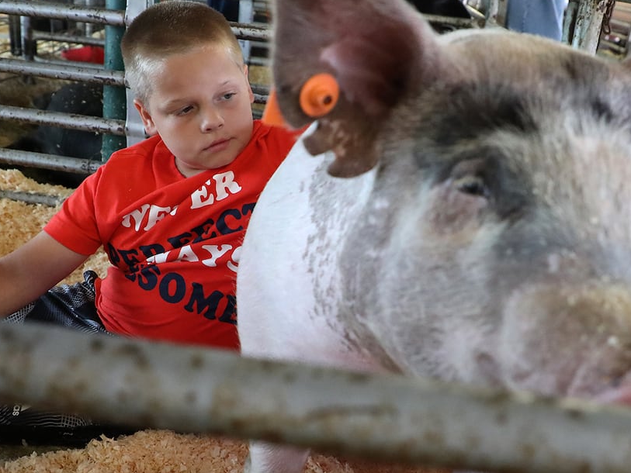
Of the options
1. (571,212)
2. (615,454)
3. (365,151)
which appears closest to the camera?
(615,454)

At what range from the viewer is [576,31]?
236 centimetres

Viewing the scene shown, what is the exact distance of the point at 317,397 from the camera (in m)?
0.56

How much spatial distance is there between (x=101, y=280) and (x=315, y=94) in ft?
5.03

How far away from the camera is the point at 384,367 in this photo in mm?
1333

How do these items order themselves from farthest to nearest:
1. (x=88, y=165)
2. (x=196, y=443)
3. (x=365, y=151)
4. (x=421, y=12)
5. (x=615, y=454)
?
(x=421, y=12) > (x=88, y=165) > (x=196, y=443) > (x=365, y=151) > (x=615, y=454)

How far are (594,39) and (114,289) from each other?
5.55 feet

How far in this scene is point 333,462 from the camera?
1858 millimetres

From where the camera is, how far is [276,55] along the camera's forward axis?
108cm

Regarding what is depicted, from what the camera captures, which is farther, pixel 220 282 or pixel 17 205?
pixel 17 205

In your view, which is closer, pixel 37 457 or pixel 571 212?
pixel 571 212

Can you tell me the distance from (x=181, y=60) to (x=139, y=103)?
276 millimetres

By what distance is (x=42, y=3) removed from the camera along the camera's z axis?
311cm

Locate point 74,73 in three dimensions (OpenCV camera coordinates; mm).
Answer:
(-1018, -687, 3164)

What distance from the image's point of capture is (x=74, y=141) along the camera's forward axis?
12.9 ft

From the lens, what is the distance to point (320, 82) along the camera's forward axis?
1091 millimetres

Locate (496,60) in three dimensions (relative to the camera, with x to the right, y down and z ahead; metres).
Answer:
(0.28, -0.27, 1.13)

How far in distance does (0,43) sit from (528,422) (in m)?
8.74

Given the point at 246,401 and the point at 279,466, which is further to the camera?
the point at 279,466

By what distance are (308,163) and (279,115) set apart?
0.31m

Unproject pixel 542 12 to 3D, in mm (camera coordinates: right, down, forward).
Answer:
(1292, -1271, 4146)

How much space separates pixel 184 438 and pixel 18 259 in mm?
658

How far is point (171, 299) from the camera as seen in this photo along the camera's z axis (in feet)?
6.40
